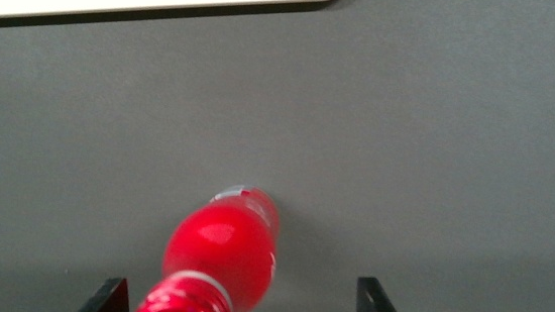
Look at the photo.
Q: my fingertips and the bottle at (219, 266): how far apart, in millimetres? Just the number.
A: 15
